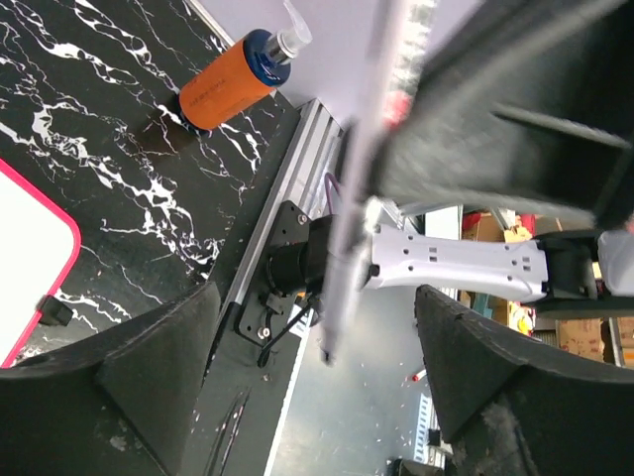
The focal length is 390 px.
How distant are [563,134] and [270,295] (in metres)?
0.405

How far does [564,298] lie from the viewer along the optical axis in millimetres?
390

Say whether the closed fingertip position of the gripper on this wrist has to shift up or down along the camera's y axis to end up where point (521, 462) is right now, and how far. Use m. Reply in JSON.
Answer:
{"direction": "down", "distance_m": 0.020}

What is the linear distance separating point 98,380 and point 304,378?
472 mm

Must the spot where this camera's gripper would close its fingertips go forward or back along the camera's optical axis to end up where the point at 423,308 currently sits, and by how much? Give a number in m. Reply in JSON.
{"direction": "back", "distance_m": 0.018}

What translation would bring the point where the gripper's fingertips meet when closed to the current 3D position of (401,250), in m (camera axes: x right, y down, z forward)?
(0.090, -0.010, 0.259)

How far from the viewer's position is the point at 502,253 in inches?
15.89

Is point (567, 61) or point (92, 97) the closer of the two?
point (567, 61)

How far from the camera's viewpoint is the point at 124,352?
80 millimetres

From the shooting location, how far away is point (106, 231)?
360mm

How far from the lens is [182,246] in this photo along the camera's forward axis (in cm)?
41.7

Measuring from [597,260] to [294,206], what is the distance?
362mm

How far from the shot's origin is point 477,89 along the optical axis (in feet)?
0.277

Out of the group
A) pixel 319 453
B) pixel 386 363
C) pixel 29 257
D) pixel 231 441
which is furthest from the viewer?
pixel 386 363

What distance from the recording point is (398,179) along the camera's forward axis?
0.276 feet

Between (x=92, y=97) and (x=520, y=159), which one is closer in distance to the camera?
(x=520, y=159)

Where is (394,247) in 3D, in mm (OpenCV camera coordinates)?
(80, 6, 408)

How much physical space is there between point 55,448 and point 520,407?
0.077 m

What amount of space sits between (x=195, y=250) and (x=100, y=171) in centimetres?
12.3

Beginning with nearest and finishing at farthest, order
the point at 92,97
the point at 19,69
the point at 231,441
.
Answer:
the point at 19,69, the point at 92,97, the point at 231,441

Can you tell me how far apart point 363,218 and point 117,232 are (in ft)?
1.123

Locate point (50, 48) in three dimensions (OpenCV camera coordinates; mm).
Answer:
(-246, -177, 350)

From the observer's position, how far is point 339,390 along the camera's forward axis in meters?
0.560

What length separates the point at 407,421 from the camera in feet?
2.235

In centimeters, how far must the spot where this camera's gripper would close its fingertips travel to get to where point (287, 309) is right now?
35.7

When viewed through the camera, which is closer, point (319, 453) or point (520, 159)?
point (520, 159)

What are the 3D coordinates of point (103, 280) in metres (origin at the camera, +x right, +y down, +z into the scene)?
(-0.196, 0.035, 0.350)
